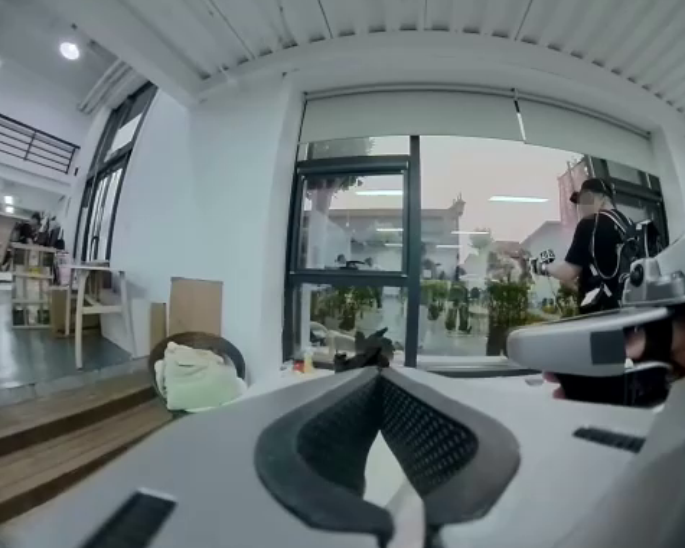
**The point at [442, 367] is it farther from camera than the point at [297, 142]? Return a boolean.**
False

**The point at [297, 142] to the point at [527, 94], how far in millimeters? A rough figure will do. Write numbers in words.**
One thousand nine hundred sixty-four millimetres

**Give an estimate of the distance between the point at [452, 186] and the point at [544, 172]. Give it in millimeters. A rough figure will do. Write numbers in words.**
Eight hundred eleven millimetres

**the depth at the point at [452, 186] in millimeters? A rough figure will do. Write numbers in words.**
One thousand three hundred fifty-four millimetres

